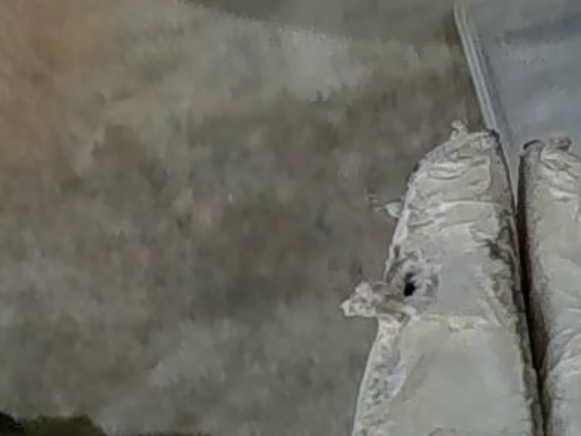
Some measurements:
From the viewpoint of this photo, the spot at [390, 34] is 0.67 m away.
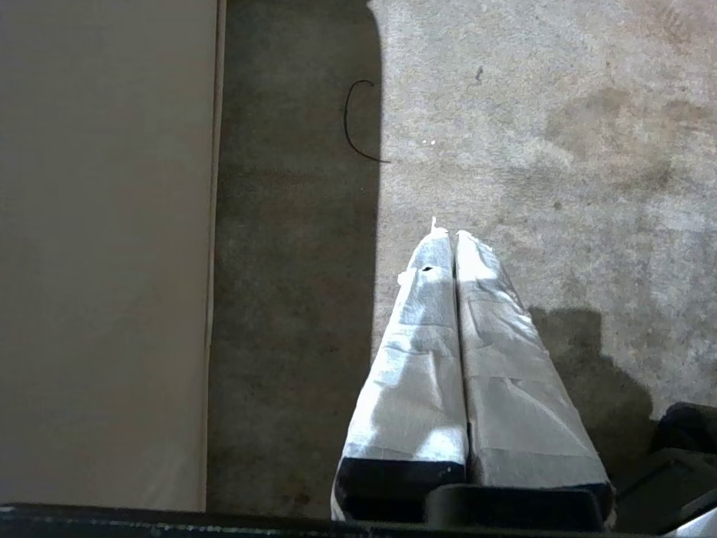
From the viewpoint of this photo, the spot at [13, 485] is 0.24 m away.
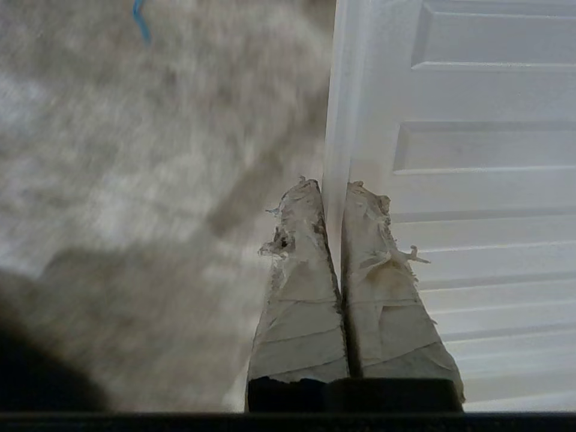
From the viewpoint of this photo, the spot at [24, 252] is 0.35 m away.
